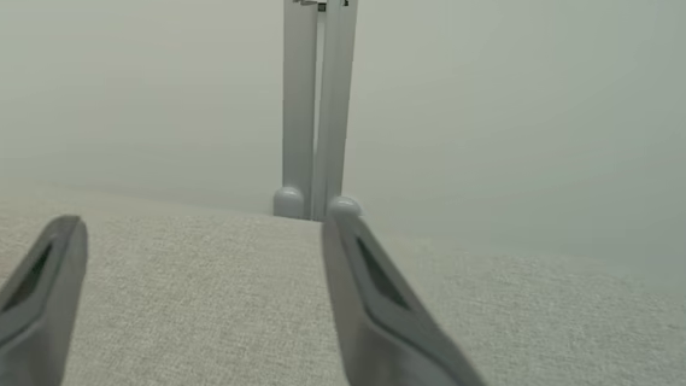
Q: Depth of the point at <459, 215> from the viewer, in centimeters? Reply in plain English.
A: The z-distance from the camera to the point at <459, 215> is 73.9 centimeters.
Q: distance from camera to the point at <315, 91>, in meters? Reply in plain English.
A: From the viewpoint of this photo, the point at <315, 91> is 0.700 meters away.
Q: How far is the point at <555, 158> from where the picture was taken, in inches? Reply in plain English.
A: Along the camera's viewing axis, the point at <555, 158> is 27.3 inches out.
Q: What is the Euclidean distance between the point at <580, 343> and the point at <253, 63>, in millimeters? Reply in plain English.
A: The segment joining the point at <580, 343> and the point at <253, 63> has a length of 468 millimeters.
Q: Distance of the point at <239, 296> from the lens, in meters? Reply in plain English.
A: The point at <239, 296> sits 0.350 meters from the camera.
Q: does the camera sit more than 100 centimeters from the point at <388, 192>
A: no
